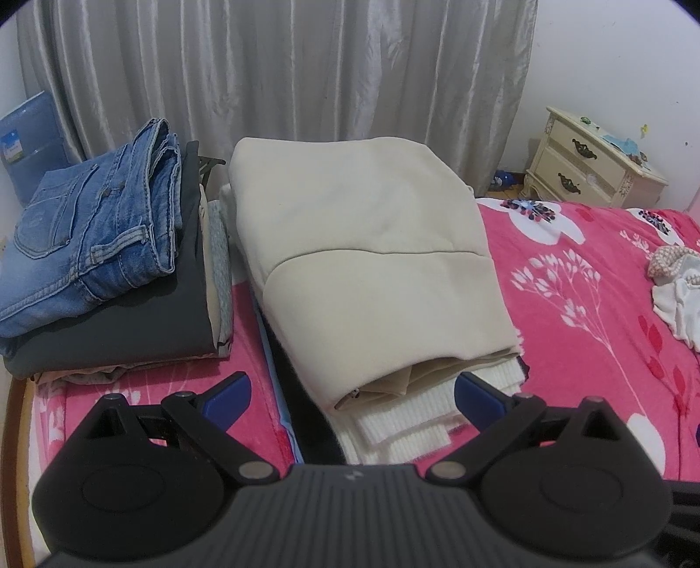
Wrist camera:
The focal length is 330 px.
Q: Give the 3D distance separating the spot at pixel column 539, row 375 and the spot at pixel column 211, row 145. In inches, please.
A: 55.7 in.
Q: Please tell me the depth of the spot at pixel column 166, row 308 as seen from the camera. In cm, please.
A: 25.8 cm.
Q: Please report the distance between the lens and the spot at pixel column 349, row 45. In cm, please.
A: 97.1 cm.
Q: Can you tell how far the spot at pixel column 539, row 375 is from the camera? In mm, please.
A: 343 mm.
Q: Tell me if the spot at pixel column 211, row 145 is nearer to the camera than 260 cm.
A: Yep.
